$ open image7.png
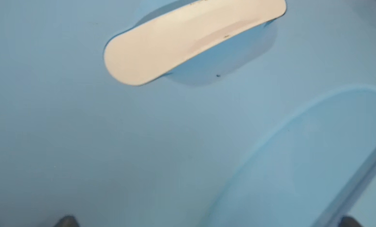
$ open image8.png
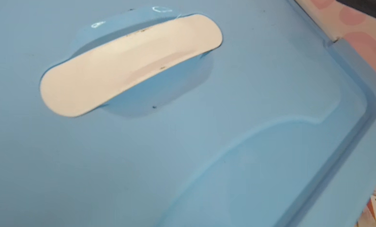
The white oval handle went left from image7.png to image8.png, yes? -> yes
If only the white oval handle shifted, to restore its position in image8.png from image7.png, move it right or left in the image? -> left
